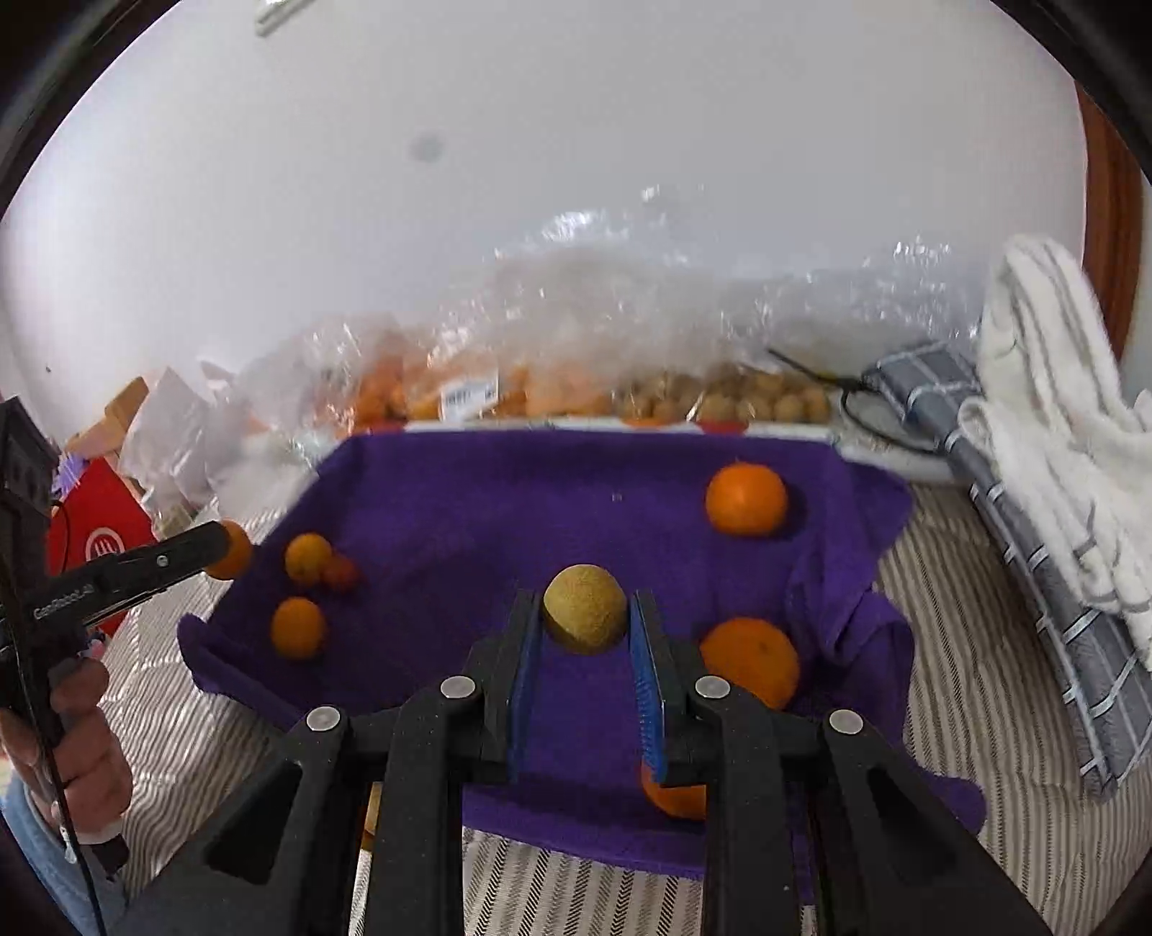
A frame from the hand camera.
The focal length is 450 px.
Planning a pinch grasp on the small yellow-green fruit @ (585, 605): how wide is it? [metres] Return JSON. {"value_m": 0.022}
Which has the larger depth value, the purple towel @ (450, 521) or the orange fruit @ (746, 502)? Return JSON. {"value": "purple towel"}
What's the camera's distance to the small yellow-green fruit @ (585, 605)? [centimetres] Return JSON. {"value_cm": 11.1}
